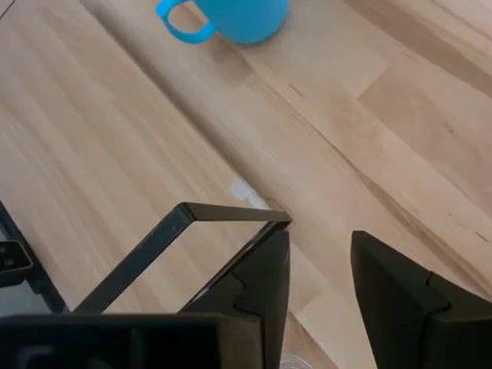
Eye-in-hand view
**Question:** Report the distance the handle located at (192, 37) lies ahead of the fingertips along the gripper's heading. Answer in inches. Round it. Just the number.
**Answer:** 10

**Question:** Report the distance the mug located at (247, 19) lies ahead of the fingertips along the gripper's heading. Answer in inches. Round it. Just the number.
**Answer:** 10

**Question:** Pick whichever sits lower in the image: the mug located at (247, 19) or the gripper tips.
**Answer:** the gripper tips

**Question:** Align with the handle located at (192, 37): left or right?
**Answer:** left

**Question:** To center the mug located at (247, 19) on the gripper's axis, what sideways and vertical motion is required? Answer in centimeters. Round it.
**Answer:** left by 5, then up by 9

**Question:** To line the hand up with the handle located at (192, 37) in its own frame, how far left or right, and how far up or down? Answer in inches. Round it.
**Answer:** left by 4, then up by 3

